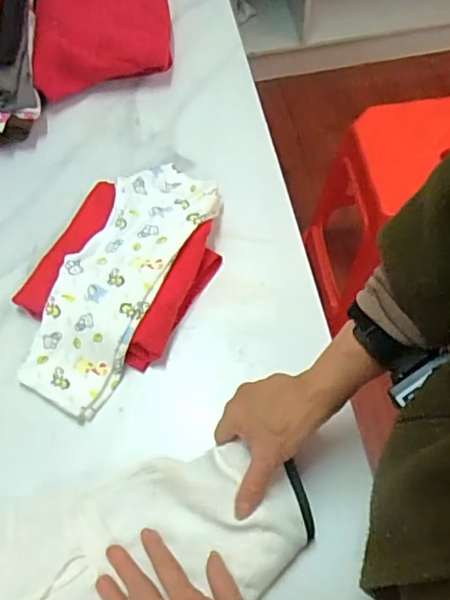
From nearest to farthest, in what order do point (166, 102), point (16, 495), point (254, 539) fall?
1. point (254, 539)
2. point (16, 495)
3. point (166, 102)

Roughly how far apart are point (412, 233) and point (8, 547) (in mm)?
420

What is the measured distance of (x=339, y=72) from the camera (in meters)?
1.725

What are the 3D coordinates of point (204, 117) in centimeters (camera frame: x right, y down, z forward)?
(-2.7, -24.6, 75.6)

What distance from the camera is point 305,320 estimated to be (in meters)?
0.592

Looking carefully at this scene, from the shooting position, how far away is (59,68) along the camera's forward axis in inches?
28.94

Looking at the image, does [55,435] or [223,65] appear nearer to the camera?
[55,435]

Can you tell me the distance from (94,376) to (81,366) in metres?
0.018

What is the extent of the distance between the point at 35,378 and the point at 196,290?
0.186 m

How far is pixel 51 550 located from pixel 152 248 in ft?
0.969

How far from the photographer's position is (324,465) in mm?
512

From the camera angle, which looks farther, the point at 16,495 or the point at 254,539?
the point at 16,495

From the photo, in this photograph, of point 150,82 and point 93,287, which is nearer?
point 93,287

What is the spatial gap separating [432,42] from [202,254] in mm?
1493

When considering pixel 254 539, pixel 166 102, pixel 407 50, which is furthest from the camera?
pixel 407 50

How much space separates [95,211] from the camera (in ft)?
2.072

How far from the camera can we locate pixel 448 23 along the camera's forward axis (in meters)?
1.660

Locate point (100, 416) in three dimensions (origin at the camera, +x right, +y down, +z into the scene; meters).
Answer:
(-0.122, 0.114, 0.548)

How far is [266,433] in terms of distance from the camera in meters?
0.445

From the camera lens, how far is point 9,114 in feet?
2.285

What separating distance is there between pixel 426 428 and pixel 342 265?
0.912m

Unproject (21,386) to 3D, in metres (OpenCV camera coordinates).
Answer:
(-0.202, 0.087, 0.556)

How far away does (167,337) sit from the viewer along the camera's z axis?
22.70 inches
